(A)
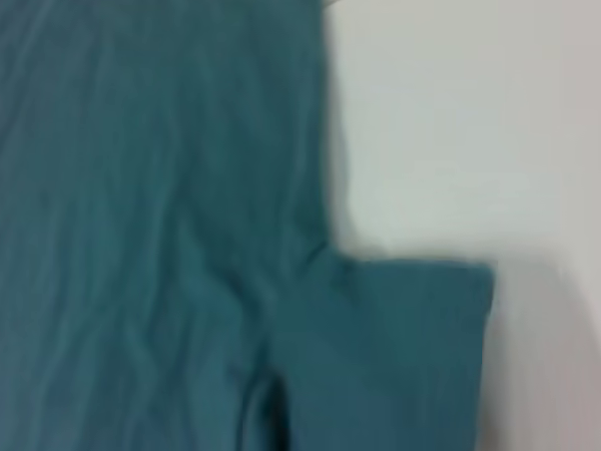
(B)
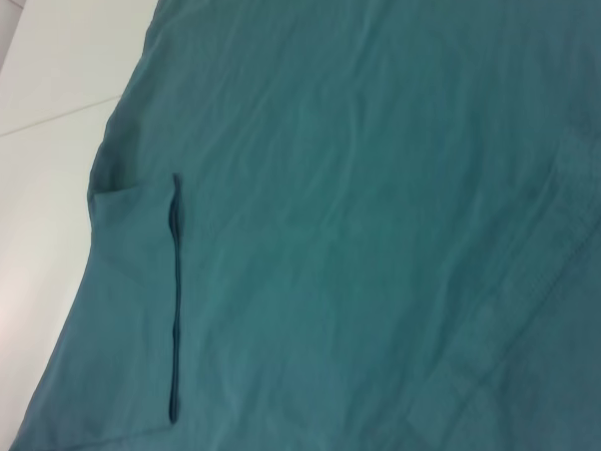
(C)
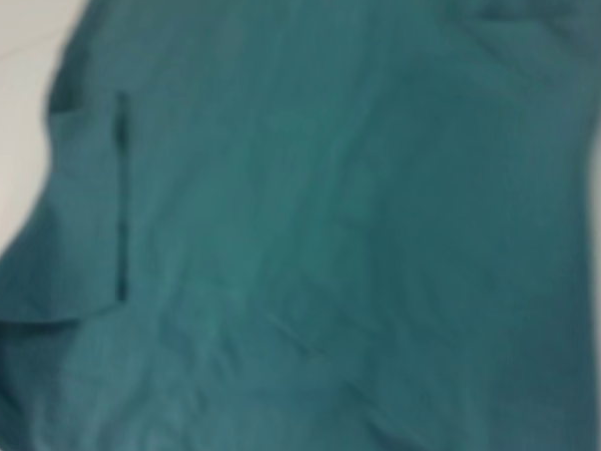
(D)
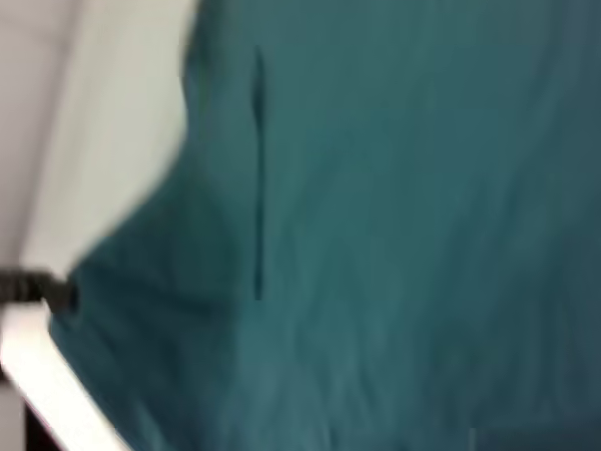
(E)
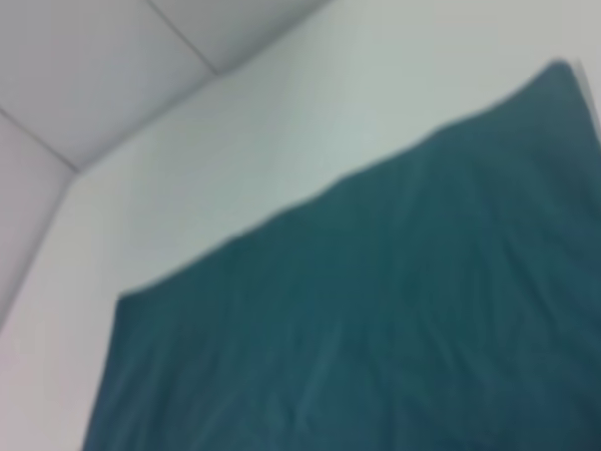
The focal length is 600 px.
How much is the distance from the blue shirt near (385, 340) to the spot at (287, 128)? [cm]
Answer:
35.5 centimetres
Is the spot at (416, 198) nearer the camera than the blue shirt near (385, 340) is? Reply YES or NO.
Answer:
NO
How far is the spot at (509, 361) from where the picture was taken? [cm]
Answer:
33.6 centimetres
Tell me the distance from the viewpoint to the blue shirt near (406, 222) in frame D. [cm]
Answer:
33.2 centimetres
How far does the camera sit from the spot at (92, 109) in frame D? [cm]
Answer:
73.4 centimetres
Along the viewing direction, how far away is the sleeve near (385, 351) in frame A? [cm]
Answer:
24.3 centimetres
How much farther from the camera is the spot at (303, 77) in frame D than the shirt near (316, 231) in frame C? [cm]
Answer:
8.7 centimetres
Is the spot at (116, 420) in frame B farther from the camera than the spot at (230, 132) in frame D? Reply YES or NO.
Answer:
NO
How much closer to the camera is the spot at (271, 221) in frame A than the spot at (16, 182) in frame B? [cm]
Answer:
36.1 centimetres
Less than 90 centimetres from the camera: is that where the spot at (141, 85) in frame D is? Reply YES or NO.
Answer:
YES
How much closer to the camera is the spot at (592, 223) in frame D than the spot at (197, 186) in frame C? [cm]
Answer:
15.9 centimetres
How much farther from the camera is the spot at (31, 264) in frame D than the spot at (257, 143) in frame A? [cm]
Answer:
47.3 centimetres
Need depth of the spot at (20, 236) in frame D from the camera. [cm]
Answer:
86.7 centimetres
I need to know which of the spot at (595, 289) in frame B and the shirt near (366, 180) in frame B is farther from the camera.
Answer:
the shirt near (366, 180) in frame B
